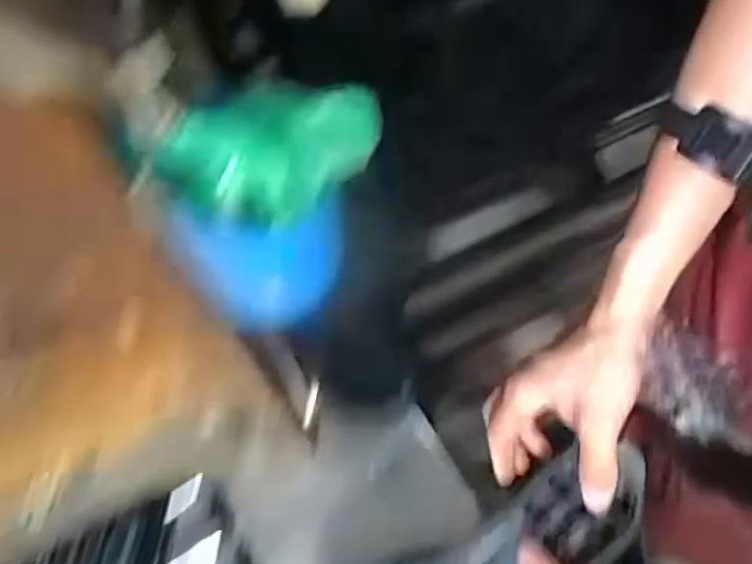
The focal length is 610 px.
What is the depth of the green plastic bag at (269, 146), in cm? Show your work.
Edge pixels: (127, 160), (372, 90)
Physical span ≈ 10.7 cm
Span in pixels = √((372 − 127)² + (160 − 90)²) = 255 px
Depth = focal length × physical span / span in pixels = 610 × 10.7 / 255 = 25.6 cm
